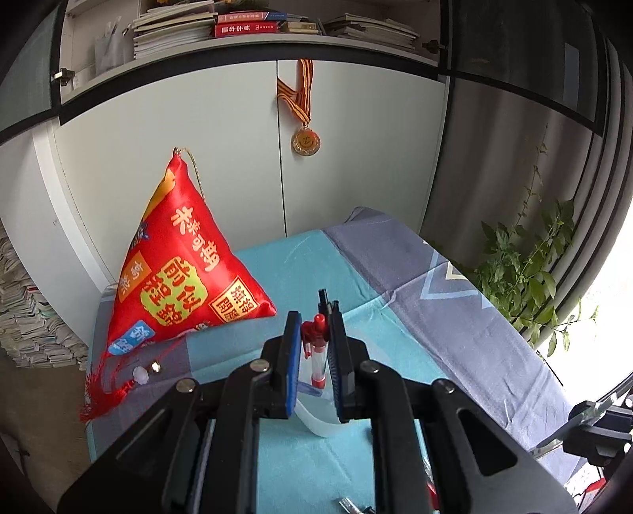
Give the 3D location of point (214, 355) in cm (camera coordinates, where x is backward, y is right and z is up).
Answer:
(-24.3, -11.7, -11.0)

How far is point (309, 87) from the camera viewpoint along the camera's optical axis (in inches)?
16.76

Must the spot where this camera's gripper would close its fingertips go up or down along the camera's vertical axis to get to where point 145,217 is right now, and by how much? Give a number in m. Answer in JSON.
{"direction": "up", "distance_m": 0.075}

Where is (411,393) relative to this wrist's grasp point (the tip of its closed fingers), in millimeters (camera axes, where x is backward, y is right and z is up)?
(65, 31, -9)

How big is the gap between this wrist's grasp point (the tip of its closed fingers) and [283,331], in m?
0.156

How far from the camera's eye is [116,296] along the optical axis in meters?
0.178

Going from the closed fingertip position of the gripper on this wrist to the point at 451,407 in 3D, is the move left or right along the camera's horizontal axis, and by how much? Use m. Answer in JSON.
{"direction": "right", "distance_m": 0.038}

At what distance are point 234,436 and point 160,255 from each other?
19.3 centimetres

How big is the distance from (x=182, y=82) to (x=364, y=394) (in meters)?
0.537

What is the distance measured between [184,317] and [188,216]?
0.098 m

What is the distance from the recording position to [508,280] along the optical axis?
1.463 ft

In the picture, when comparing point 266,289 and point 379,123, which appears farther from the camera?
point 379,123

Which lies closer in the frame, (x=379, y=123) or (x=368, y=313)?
(x=368, y=313)

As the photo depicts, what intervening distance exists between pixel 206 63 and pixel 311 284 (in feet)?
1.548

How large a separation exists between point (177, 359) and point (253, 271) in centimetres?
16.7

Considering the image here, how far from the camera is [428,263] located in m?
0.362

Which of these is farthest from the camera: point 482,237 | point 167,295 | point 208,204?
point 482,237

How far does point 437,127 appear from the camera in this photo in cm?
62.6

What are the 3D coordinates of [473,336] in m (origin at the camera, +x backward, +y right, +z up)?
(-0.260, 0.205, -0.103)

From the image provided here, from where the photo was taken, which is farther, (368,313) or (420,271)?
(420,271)

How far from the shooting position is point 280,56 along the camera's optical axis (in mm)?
373

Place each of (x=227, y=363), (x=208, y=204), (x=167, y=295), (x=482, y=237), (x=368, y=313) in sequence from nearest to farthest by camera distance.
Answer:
(x=167, y=295) < (x=227, y=363) < (x=368, y=313) < (x=208, y=204) < (x=482, y=237)

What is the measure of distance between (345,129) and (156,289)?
1.753 ft

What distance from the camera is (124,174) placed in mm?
373

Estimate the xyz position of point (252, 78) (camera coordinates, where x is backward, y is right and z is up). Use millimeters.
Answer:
(-378, -132, 362)

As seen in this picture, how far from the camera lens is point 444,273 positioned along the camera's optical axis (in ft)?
1.134

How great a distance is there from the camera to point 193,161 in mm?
419
